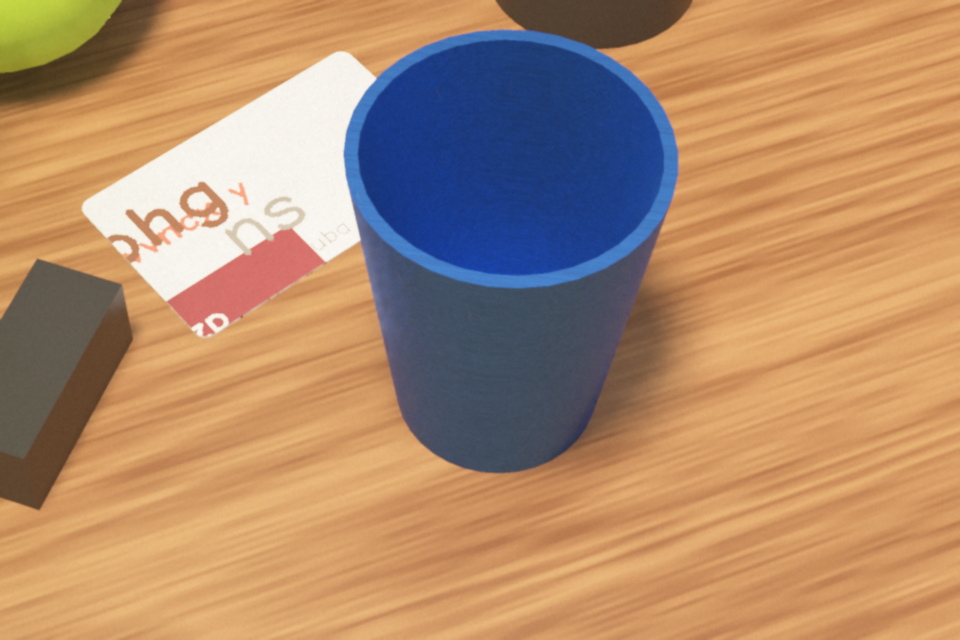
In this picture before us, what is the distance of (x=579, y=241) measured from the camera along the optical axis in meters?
0.462

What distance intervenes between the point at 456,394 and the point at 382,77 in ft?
0.231

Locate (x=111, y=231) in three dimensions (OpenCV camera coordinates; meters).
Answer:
(-0.093, -0.022, 0.503)

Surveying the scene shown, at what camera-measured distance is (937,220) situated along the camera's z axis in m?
0.514

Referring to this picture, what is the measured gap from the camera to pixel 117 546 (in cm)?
45.3

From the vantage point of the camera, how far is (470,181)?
456 millimetres

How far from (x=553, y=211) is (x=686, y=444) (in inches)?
2.53

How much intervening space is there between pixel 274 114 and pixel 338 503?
119mm

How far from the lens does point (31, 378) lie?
45.1 centimetres

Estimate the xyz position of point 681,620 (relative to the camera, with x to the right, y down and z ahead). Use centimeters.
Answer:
(4.5, 6.7, 44.6)

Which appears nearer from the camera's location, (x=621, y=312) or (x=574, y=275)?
(x=574, y=275)

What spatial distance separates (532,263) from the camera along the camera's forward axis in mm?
476

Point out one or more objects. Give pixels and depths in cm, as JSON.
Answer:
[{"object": "card", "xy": [242, 201], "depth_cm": 51.0}]

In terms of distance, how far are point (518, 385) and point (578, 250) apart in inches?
1.96

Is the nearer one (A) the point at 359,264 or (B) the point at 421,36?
(A) the point at 359,264

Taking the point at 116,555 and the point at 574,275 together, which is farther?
the point at 116,555

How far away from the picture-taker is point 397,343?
434mm

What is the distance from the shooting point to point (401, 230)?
0.451 metres
